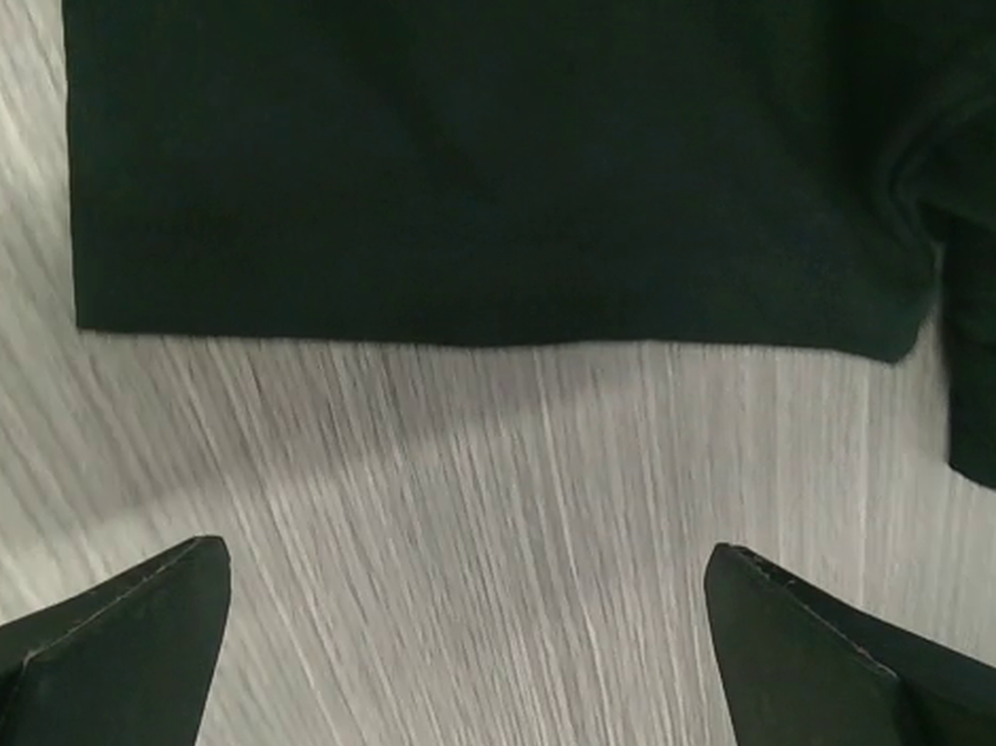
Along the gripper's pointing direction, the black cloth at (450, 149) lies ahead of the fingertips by 7 cm.
